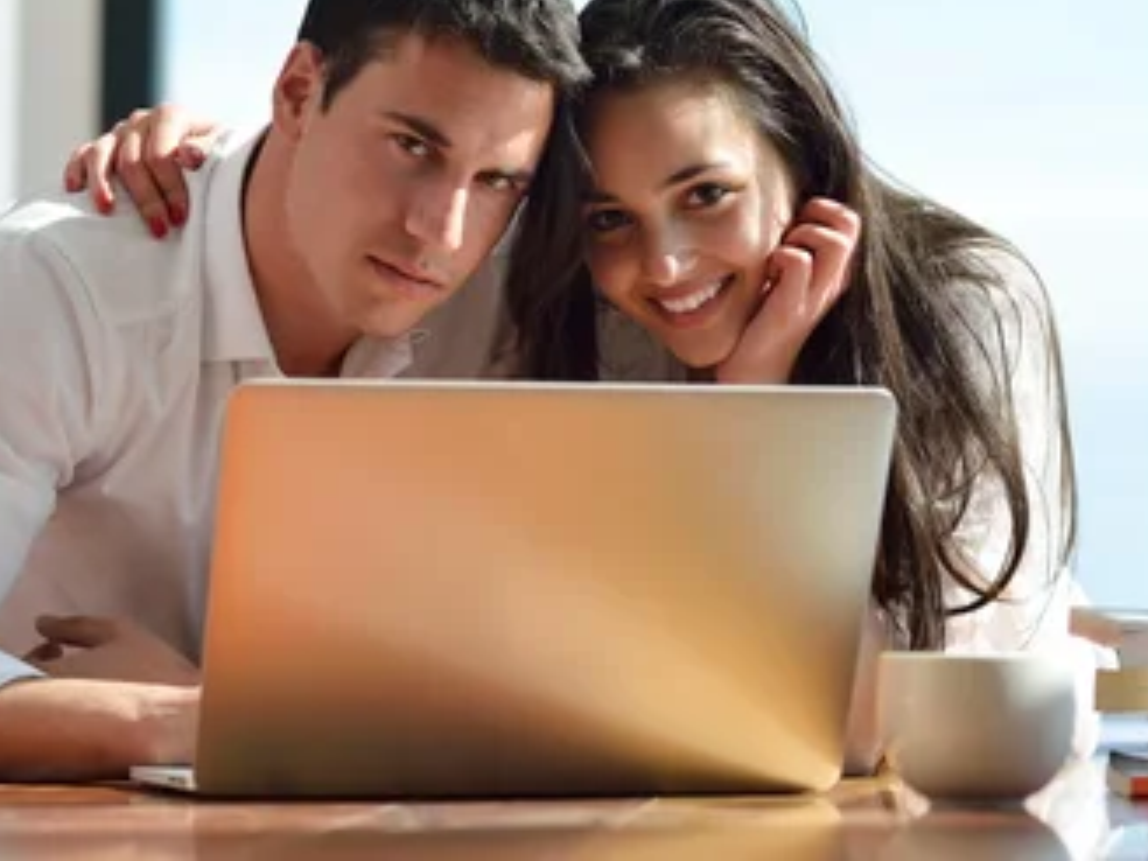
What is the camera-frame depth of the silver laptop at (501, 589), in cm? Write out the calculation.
Edge pixels: (208, 589), (871, 589)
Actual size across the view ≈ 31.0 cm
Apparent size = 871 − 208 = 663 px
Focal length ≈ 5350 px
Distance = focal length × actual size / apparent size = 5350 × 31.0 / 663 = 250.2 cm
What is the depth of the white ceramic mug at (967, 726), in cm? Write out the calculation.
Edge pixels: (878, 713), (1080, 713)
Actual size across the view ≈ 9.7 cm
Apparent size = 1080 − 878 = 202 px
Distance = focal length × actual size / apparent size = 5350 × 9.7 / 202 = 256.9 cm
